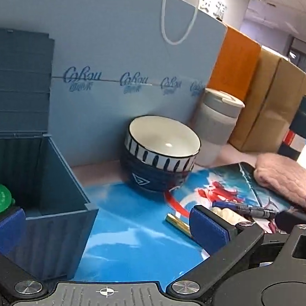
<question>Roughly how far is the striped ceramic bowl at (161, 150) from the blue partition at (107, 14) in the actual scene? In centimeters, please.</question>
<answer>18.5 cm</answer>
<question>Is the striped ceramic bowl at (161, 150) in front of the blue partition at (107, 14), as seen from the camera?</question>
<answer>no</answer>
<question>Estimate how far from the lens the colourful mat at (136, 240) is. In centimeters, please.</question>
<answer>30.0 cm</answer>
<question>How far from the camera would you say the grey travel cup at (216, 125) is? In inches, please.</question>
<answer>19.5 in</answer>
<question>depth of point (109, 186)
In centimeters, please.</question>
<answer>37.3 cm</answer>
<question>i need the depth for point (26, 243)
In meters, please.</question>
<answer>0.163 m</answer>
